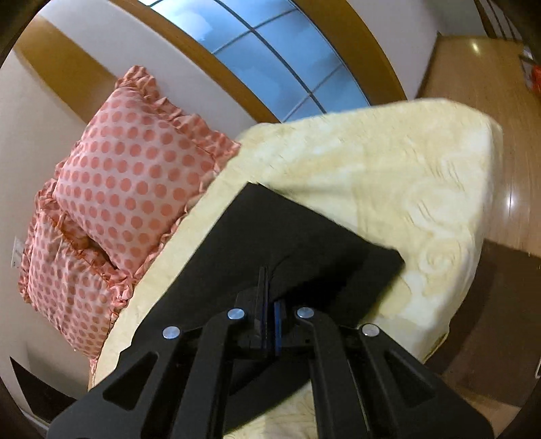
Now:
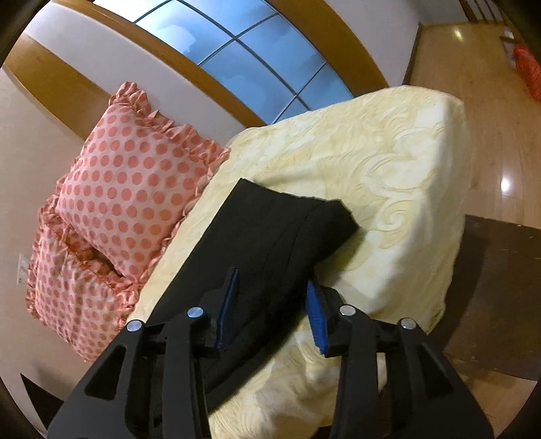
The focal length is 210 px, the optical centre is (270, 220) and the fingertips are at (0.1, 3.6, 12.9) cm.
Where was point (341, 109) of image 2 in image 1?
[373, 115]
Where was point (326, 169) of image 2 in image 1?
[360, 186]
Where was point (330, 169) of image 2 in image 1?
[365, 187]
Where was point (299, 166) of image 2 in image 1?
[325, 177]
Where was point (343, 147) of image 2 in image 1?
[379, 162]
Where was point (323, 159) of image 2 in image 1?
[355, 173]
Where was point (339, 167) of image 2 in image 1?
[376, 186]
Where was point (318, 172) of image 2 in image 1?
[350, 188]
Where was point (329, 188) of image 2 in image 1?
[363, 210]
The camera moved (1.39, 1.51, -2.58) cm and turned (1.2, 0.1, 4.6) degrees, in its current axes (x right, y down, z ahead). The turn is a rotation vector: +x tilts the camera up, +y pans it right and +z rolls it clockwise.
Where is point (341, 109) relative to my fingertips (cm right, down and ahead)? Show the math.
In image 1: (373, 115)
Lens distortion: too large to triangulate
Depth ≈ 19.6 cm
Right of the camera ≈ 7.7 cm
Down from the camera ≈ -12.0 cm
From the fingertips = (right, down, depth) − fingertips = (7.7, -12.0, 19.6) − (0.1, 3.6, 12.9) = (7.6, -15.6, 6.7) cm
If I closed now, would that point be between the fingertips? no
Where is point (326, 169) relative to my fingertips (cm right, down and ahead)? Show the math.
In image 1: (360, 186)
Lens distortion: too large to triangulate
Depth ≈ 15.1 cm
Right of the camera ≈ 4.3 cm
Down from the camera ≈ -3.8 cm
From the fingertips = (right, down, depth) − fingertips = (4.3, -3.8, 15.1) − (0.1, 3.6, 12.9) = (4.2, -7.4, 2.2) cm
If I closed now, would that point be between the fingertips? no
